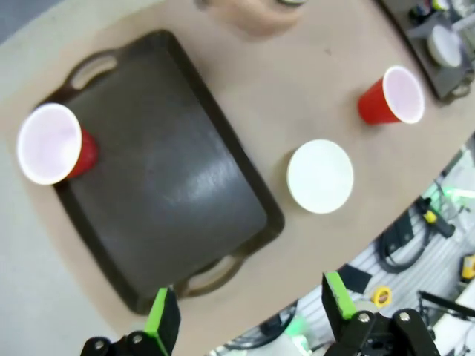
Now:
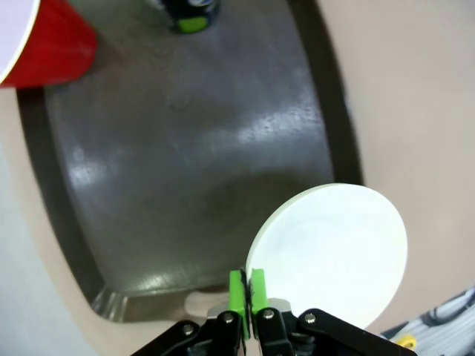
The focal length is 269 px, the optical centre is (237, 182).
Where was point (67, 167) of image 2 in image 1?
[94, 225]
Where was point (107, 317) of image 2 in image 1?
[144, 313]
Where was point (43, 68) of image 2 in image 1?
[82, 165]
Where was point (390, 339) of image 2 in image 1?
[365, 294]
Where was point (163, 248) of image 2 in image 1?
[167, 254]
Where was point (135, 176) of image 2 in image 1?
[140, 215]
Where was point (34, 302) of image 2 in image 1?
[83, 335]
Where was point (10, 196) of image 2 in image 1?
[54, 256]
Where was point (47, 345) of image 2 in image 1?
out of view
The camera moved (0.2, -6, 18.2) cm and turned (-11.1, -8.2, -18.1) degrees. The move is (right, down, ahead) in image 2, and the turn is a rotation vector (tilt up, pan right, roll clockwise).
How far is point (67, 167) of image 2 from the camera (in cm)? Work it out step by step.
In image 1: (94, 225)
Lens distortion: too large to triangulate
Estimated depth ≈ 22.5 cm
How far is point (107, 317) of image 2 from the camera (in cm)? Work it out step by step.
In image 1: (144, 313)
Lens distortion: too large to triangulate
Estimated depth ≈ 23.5 cm
